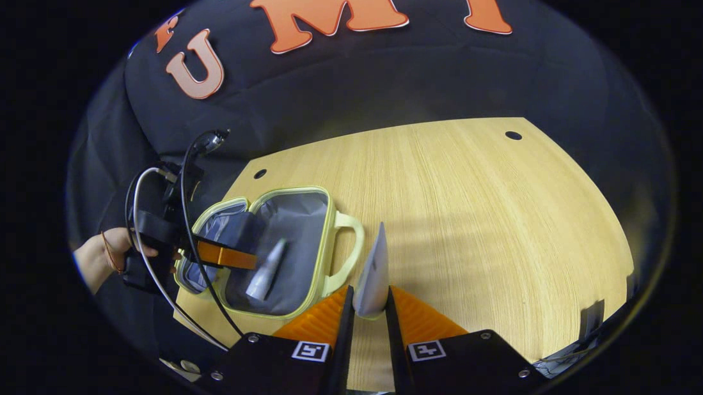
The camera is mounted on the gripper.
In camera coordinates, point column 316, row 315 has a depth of 3.9 inches.
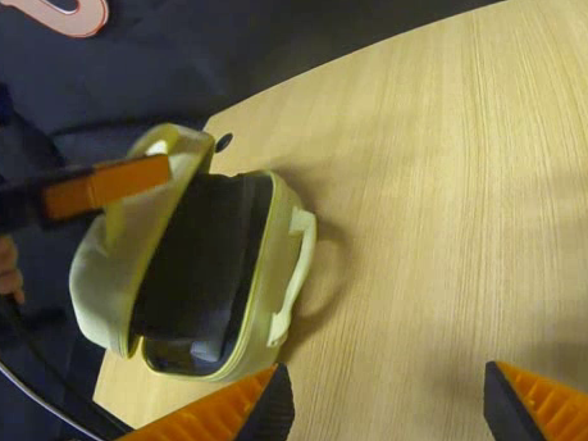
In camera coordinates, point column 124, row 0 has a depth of 23.9 inches.
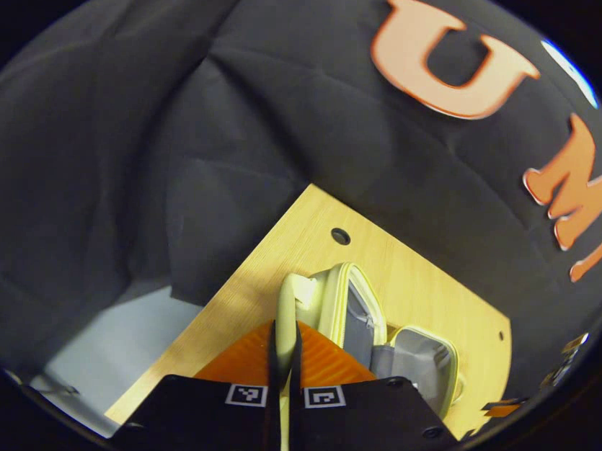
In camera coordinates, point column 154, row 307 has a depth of 37.9 inches.
